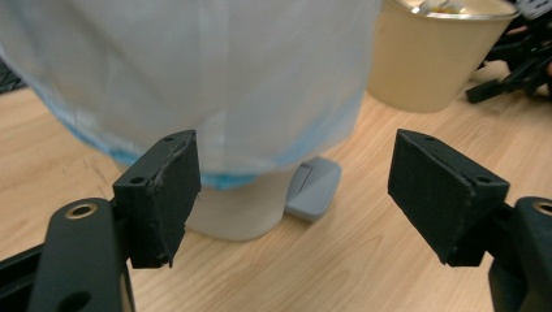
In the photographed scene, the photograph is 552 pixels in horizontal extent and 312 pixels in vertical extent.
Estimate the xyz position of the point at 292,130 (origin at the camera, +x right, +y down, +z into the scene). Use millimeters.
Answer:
(8, -13, 143)

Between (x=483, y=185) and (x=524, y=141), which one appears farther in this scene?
(x=524, y=141)

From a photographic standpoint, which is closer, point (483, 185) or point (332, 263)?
point (483, 185)

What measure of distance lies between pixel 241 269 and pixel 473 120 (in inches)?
14.84

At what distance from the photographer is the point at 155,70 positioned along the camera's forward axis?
0.395 feet

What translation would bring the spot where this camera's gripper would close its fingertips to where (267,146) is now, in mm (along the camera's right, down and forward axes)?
(-9, 0, 32)

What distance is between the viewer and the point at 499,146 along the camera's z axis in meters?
0.361

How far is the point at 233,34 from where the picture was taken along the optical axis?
0.361 feet

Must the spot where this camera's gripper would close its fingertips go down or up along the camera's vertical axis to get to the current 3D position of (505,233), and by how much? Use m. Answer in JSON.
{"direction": "down", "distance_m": 0.023}

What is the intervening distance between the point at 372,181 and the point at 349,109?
6.36 inches

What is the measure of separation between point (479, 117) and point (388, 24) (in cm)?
19.6

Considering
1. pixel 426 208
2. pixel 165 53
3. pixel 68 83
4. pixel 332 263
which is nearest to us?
pixel 426 208

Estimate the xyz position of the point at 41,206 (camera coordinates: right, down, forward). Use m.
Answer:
(-0.227, 0.048, 0.270)

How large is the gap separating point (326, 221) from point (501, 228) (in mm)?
208

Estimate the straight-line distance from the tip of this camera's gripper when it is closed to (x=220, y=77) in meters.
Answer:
0.042

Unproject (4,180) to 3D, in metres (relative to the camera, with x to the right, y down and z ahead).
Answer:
(-0.280, 0.025, 0.289)

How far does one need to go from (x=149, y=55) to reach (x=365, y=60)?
0.112 m

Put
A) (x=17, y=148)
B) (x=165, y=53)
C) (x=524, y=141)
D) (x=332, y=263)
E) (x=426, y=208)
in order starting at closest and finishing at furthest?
(x=426, y=208)
(x=165, y=53)
(x=332, y=263)
(x=17, y=148)
(x=524, y=141)

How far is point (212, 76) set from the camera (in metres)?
0.119

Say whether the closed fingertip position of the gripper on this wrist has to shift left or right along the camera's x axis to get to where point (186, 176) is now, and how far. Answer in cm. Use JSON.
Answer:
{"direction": "left", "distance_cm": 3.4}

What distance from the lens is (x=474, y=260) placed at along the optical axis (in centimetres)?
7.8

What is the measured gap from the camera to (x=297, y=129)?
14.5cm

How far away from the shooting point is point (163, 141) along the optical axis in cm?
9.5

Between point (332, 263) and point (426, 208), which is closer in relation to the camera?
point (426, 208)

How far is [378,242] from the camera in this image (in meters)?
0.258

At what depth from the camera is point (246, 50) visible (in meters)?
0.114

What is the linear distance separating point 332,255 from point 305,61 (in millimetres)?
181
